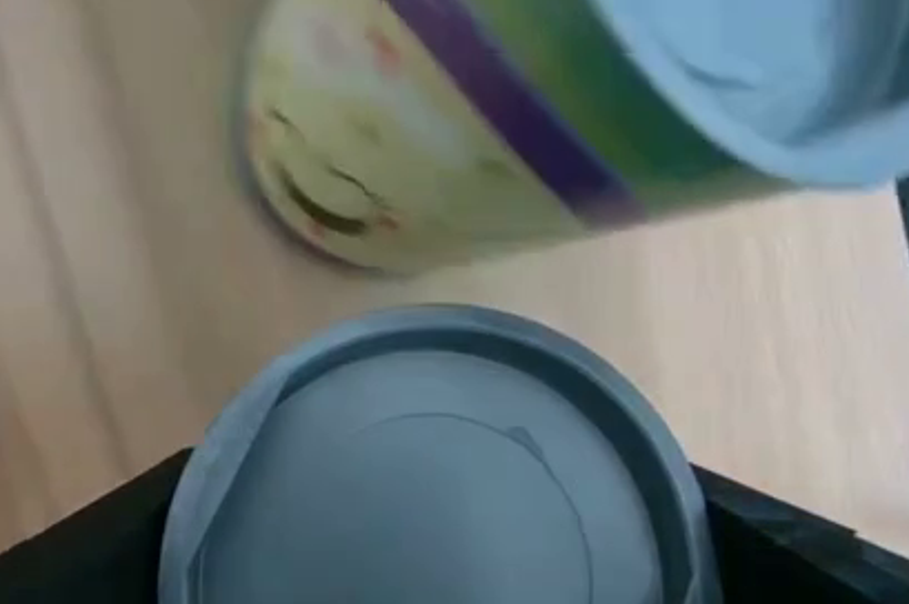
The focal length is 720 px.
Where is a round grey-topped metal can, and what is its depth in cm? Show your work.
Location: (441, 587)
Edges: (167, 526), (705, 526)
Apparent size = 705 − 167 = 538 px
Real size ≈ 6.2 cm
Depth = focal length × real size / apparent size = 720 × 6.2 / 538 = 8.3 cm
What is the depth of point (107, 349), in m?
0.161
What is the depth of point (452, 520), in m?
0.083
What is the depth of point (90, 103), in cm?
16.0
